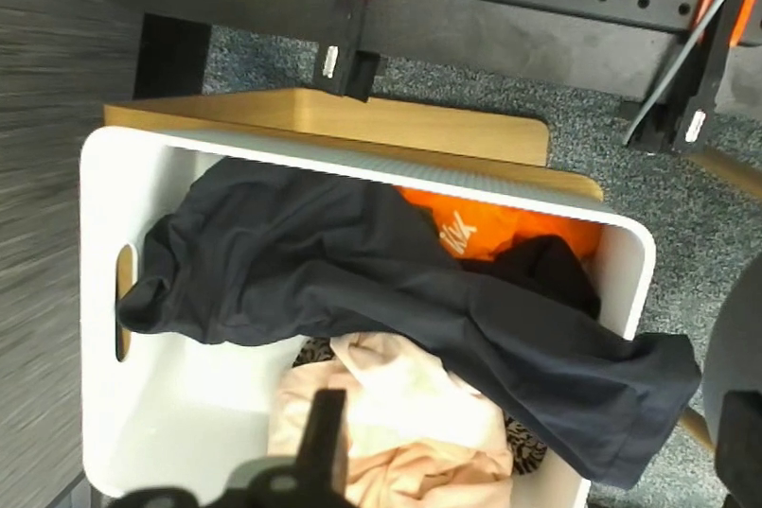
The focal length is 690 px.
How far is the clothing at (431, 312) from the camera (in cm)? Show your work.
Physical size ~ 42.2 cm
Endpoints: (154, 224), (690, 396)
Size in the image = sqrt((690 - 154)**2 + (396 - 224)**2) = 563 px
Depth = focal length * physical size / size in the image = 690 * 42.2 / 563 = 51.7 cm
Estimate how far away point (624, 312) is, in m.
0.473
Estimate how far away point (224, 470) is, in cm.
61.7
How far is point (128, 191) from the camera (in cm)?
50.8
